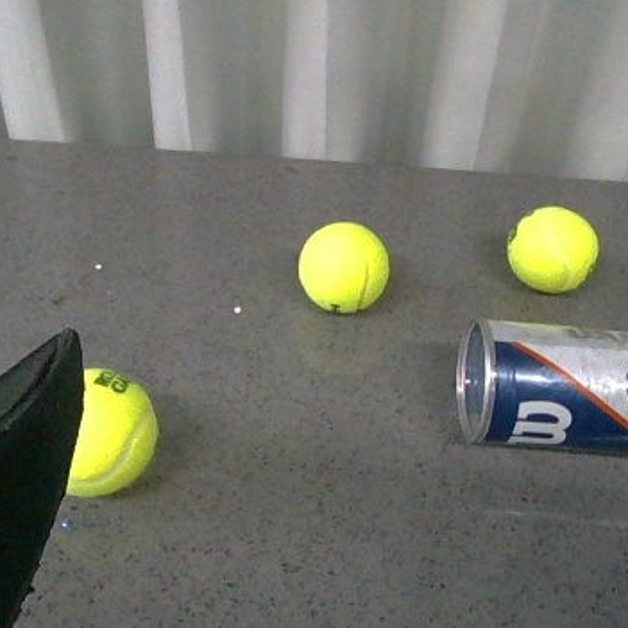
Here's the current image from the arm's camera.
> need to line up on the can, how much each way
0.119 m right / 0.205 m down
> I need the approach-axis distance from the fingertips to the can.
0.210 m
